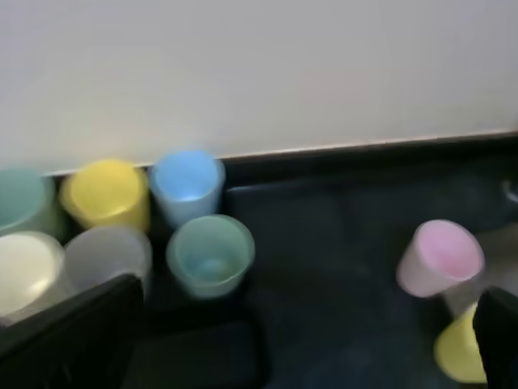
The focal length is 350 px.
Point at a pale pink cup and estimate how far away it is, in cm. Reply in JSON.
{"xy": [441, 260], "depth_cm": 42.3}
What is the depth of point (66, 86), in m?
0.316
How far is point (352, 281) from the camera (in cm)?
44.6
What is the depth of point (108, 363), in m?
0.084
